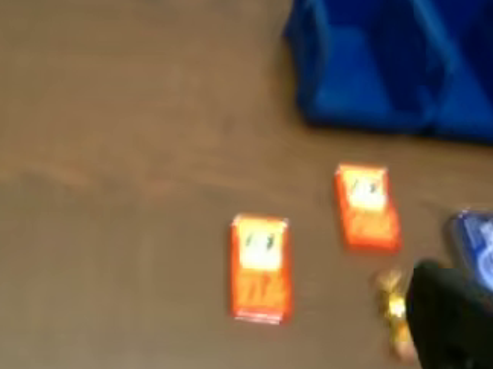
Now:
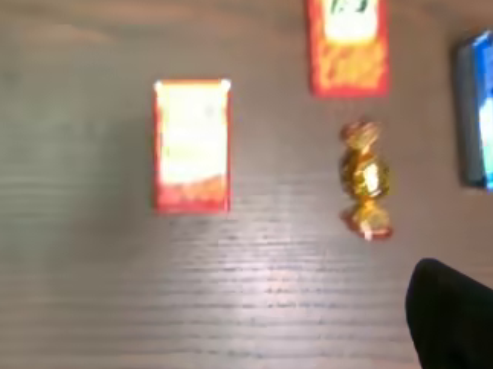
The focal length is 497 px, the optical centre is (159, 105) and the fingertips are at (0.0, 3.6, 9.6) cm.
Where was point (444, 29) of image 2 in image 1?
[437, 218]
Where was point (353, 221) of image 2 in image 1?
[390, 344]
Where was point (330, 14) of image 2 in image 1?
[352, 192]
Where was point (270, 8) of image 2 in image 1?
[310, 190]
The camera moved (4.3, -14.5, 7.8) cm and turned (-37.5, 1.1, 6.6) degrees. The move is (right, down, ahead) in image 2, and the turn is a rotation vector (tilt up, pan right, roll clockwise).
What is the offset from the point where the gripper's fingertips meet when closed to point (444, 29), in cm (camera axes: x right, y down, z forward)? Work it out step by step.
In image 1: (437, 218)
Lens distortion: small
Without the rotation = (437, 218) rotated by (37.5, -1.1, -6.6) degrees = (442, -160)
Parallax in y = -160 - 29 = -189 px
Pixels from centre = -160 - 105 = -265 px
Depth = (focal length * move down - pixels from centre * move ahead) / parallax = (497 * (-14.5) - (-265) * 7.8) / (-189) = (-7206.5 - (-2067)) / (-189) = -5139.5 / (-189) = 27.2 cm
Right of the camera: about 15.8 cm
Down from the camera: about -4.2 cm
From the fingertips = (right, down, depth) - fingertips = (15.8, -4.2, 27.2) - (0.0, 3.6, 9.6) = (15.8, -7.8, 17.6) cm
Between the fingers? no
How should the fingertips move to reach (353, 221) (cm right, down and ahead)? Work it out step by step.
In image 1: (390, 344)
Lens distortion: small
Without the rotation = (390, 344) rotated by (37.5, -1.1, -6.6) degrees = (369, -24)
Parallax in y = -24 - 221 = -245 px
Pixels from centre = -24 - 105 = -129 px
Depth = (focal length * move down - pixels from centre * move ahead) / parallax = (497 * (-14.5) - (-129) * 7.8) / (-245) = (-7206.5 - (-1006.2)) / (-245) = -6200.3 / (-245) = 25.3 cm
Right of the camera: about 10.0 cm
Down from the camera: about 6.0 cm
From the fingertips = (right, down, depth) - fingertips = (10.0, 6.0, 25.3) - (0.0, 3.6, 9.6) = (10.0, 2.4, 15.7) cm
Between the fingers? no
